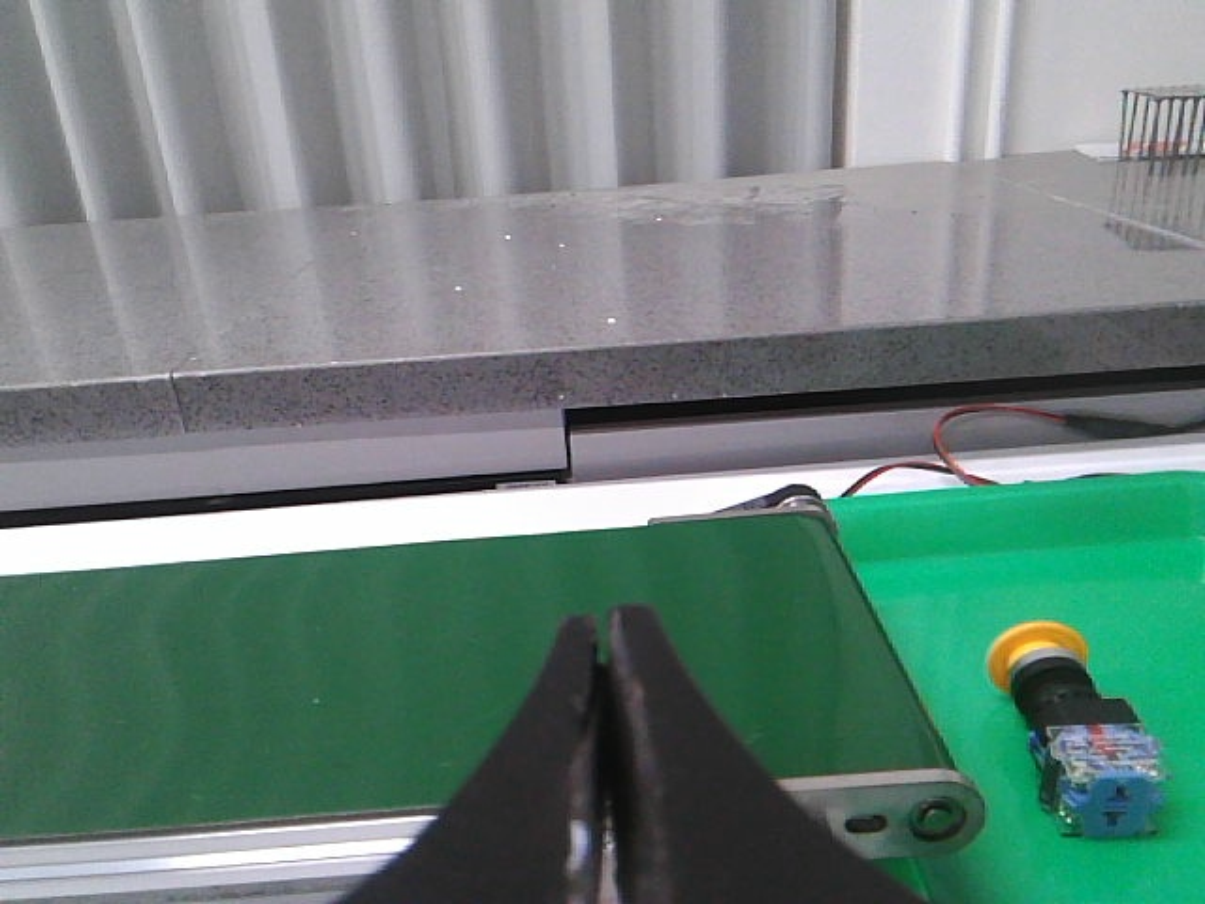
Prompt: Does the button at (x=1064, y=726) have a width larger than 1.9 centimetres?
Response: Yes.

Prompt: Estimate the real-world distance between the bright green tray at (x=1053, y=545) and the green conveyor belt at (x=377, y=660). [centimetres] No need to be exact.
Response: 35 centimetres.

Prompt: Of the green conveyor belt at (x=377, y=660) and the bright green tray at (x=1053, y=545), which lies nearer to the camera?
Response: The green conveyor belt.

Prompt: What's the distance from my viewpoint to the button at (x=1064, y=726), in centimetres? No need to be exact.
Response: 32 centimetres.

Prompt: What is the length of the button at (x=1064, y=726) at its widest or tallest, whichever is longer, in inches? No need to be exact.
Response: 3 inches.

